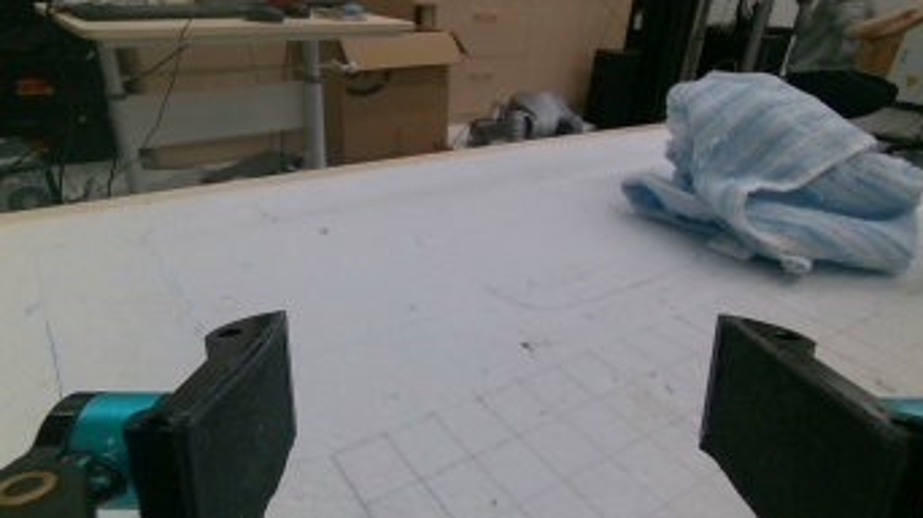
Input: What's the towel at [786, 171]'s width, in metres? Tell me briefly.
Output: Just about 0.104m.
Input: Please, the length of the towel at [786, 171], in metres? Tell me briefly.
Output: Maybe 0.154m.
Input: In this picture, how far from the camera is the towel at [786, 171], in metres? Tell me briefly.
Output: That's 0.326m.
